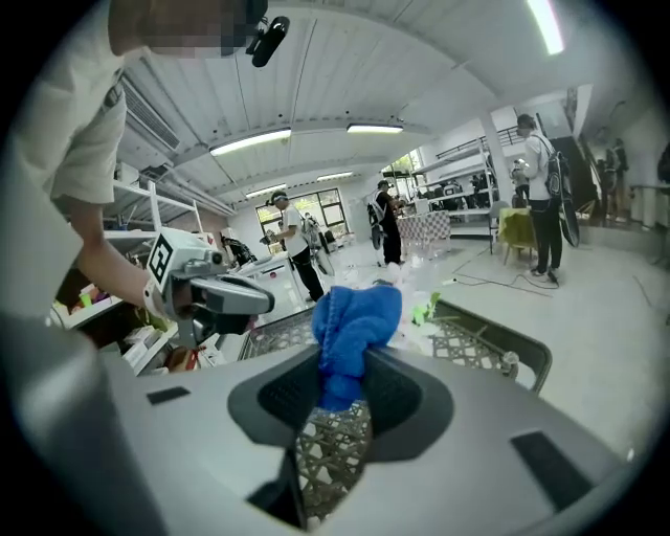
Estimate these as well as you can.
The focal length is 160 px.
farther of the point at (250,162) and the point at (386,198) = The point at (250,162)
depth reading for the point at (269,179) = 3.76 m
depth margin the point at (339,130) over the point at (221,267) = 2.15 m
